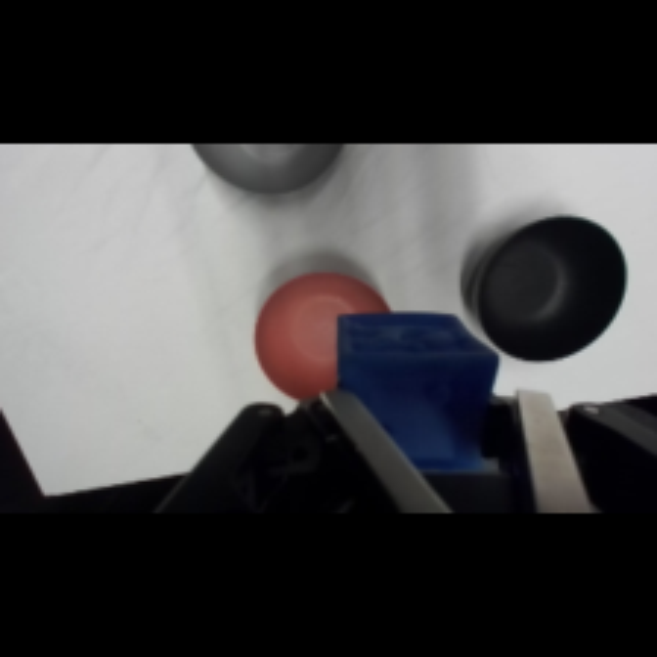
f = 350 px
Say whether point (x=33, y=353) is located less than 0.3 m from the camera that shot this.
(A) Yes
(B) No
B

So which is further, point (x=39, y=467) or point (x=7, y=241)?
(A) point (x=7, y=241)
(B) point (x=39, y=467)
B

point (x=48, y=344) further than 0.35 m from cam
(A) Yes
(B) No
A

